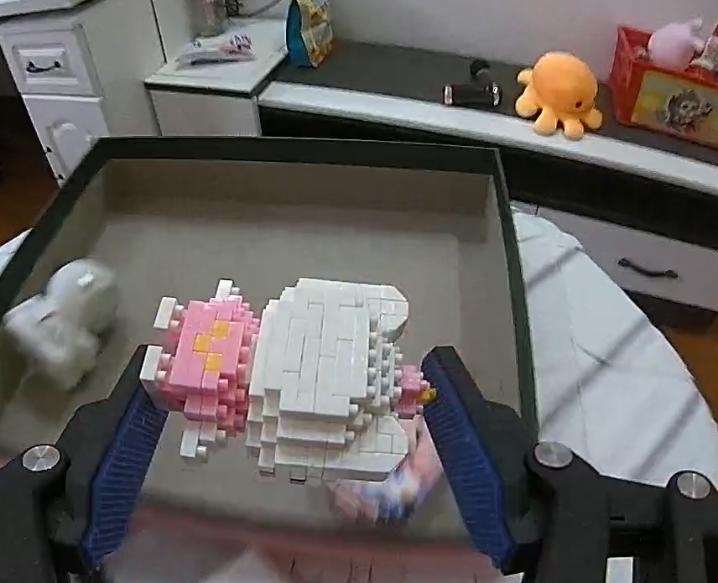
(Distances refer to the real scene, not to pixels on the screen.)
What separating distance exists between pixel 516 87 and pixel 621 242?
0.420m

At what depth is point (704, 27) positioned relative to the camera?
0.941 metres

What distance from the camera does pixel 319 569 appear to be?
20.7 cm

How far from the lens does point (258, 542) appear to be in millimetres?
191

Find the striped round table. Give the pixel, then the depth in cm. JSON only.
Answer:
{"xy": [613, 383], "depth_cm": 26.3}

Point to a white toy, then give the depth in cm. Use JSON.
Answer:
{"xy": [65, 316], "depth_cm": 23.9}

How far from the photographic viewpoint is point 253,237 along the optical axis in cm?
33.8

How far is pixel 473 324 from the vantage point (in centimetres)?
29.1

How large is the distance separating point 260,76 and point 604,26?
850 millimetres

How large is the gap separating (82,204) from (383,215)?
0.208 metres

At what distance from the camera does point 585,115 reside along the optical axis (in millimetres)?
967

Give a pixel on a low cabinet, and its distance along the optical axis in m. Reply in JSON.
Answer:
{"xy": [513, 121], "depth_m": 0.995}

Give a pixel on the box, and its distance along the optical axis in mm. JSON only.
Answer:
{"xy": [302, 208], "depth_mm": 349}

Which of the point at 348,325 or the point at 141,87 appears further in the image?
the point at 141,87

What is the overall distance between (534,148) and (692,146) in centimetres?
41.5

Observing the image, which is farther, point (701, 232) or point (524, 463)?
point (701, 232)

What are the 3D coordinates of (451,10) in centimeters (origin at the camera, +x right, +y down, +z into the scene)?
(24.9, -68.4, 113.6)

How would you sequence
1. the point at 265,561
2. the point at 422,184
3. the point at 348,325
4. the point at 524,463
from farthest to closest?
the point at 422,184
the point at 265,561
the point at 348,325
the point at 524,463

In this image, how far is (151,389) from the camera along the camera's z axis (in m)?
0.094

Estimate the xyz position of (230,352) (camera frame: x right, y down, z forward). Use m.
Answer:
(-0.024, 0.012, 0.097)

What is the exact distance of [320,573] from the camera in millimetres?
206
